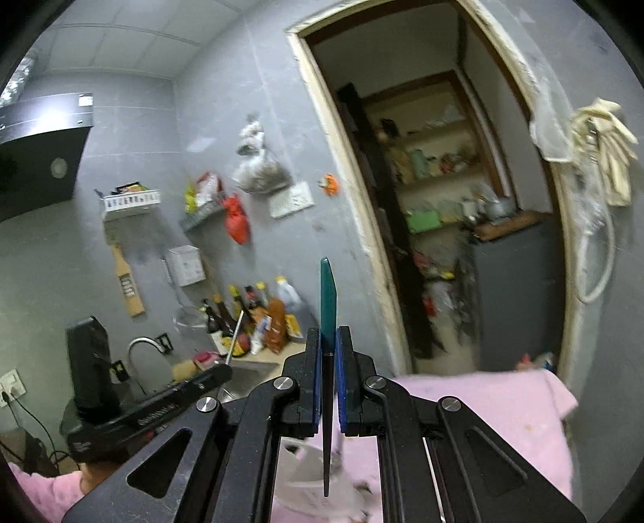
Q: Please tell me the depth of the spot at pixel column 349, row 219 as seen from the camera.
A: About 77.5 centimeters
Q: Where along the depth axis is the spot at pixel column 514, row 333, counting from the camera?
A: About 91.7 centimeters
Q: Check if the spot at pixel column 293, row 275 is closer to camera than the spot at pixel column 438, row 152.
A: Yep
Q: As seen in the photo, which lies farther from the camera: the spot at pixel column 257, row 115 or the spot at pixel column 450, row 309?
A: The spot at pixel column 450, row 309
